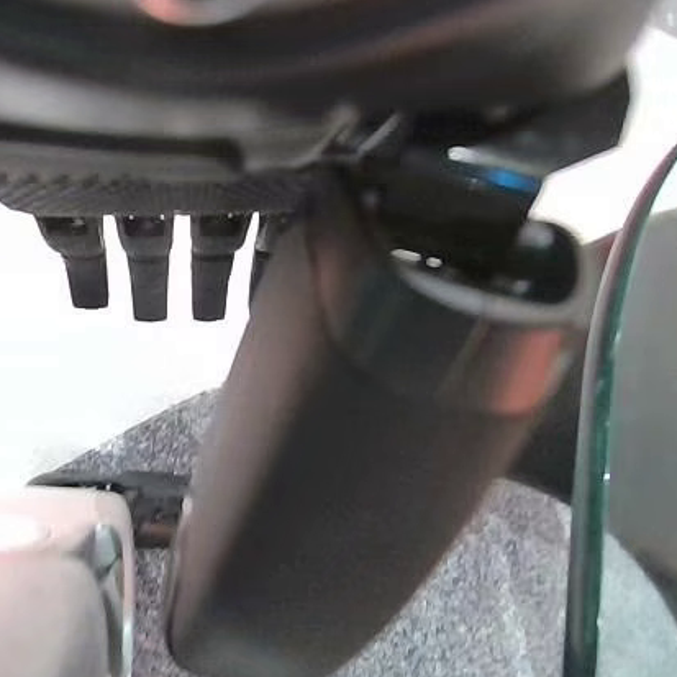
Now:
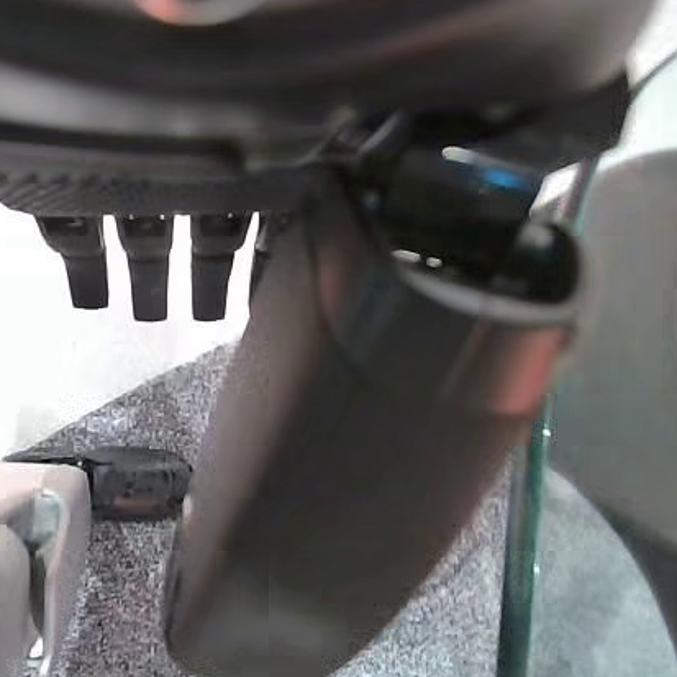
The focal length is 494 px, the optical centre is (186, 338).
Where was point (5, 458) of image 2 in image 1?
[31, 481]
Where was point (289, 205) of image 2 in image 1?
on the gripper
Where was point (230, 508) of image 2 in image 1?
on the gripper
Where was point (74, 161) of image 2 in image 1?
on the gripper
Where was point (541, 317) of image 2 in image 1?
on the gripper
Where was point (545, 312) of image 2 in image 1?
on the gripper
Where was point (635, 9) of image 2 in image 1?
on the gripper
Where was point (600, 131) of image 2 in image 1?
on the gripper
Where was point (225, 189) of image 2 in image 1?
on the gripper
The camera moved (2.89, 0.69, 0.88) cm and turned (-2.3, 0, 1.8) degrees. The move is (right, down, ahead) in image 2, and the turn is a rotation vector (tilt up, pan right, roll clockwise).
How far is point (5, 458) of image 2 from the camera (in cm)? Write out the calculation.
Match in image 1: (31, 481)
Lens distortion: small
Corrected for the turn = (31, 481) rotated by (2.3, 0, -1.8) degrees = (37, 464)
Disparity in x = 37 - 5 = 32 px
Pixels from centre = 37 - 186 = -149 px
Depth = (focal length · move right - pixels from centre · move ahead) / disparity = (494 · 2.89 - (-149) · 0.88) / 32 = (1427.66 - (-131.12)) / 32 = 1558.78 / 32 = 48.7 cm
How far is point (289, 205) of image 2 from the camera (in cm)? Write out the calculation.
Match in image 1: it moves with the camera, so can't triangulate
Depth by eye ≈ 7.1 cm
